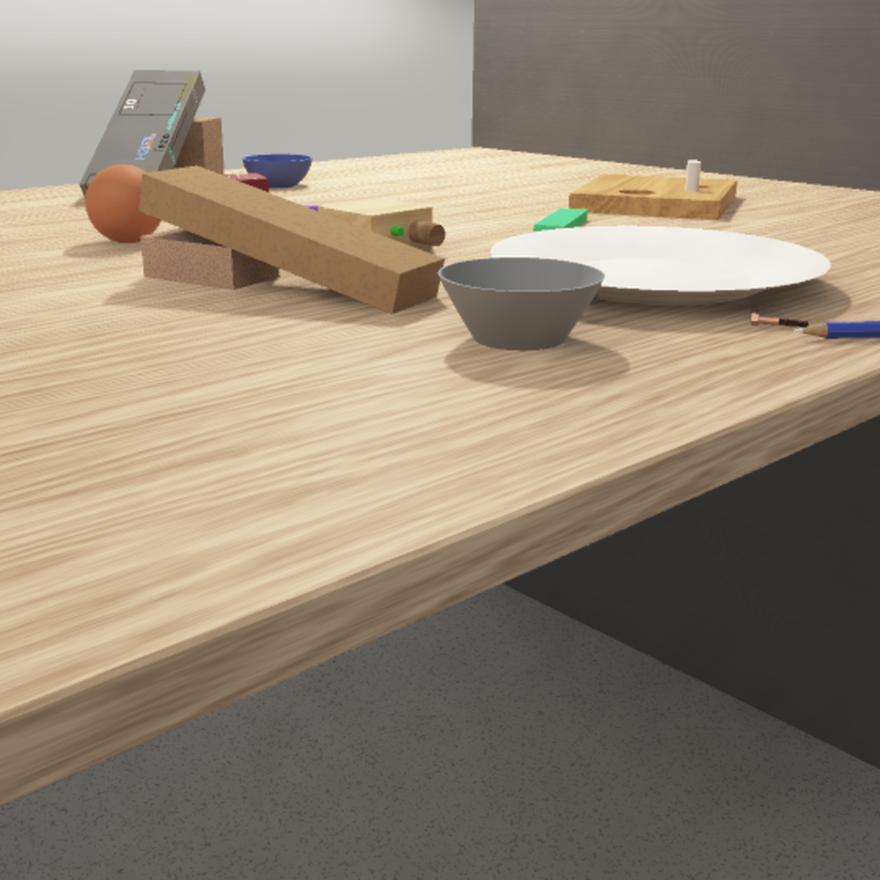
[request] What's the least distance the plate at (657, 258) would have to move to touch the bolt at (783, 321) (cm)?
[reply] 1.5
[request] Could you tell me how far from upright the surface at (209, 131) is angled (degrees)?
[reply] 0
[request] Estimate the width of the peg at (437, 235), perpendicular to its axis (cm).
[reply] 1.8
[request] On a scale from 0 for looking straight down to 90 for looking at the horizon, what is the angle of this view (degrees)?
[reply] 70
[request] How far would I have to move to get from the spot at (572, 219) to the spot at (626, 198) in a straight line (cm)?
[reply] 11.3
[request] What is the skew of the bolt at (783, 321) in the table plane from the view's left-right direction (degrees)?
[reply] 24
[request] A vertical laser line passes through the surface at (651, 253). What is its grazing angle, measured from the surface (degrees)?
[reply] 78
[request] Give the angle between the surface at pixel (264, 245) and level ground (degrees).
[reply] 90
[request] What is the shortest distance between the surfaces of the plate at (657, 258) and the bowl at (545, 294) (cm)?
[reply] 3.0
